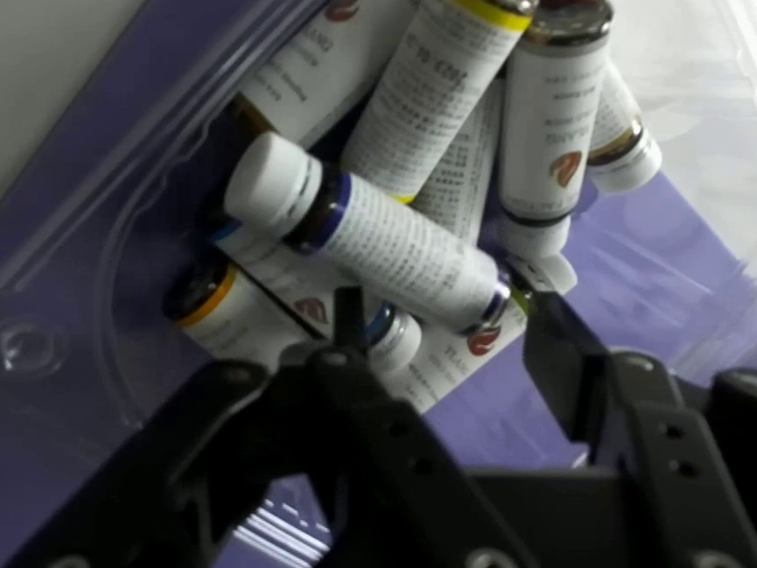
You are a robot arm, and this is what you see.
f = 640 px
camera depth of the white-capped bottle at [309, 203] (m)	0.145
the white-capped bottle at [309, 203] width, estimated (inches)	0.8
